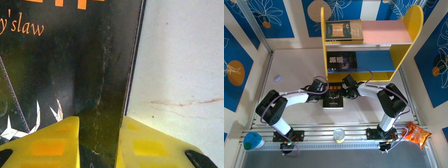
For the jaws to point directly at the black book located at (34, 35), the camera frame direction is up.
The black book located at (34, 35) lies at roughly 9 centimetres from the camera.
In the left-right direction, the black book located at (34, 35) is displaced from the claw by 3 centimetres left.
